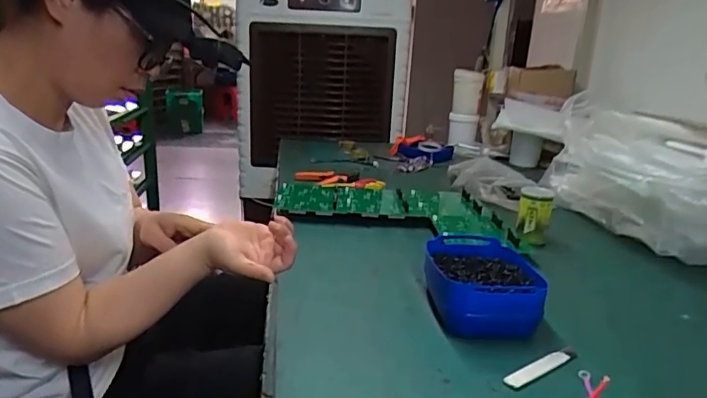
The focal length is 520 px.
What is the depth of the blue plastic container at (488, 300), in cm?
80.9
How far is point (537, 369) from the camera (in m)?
0.657
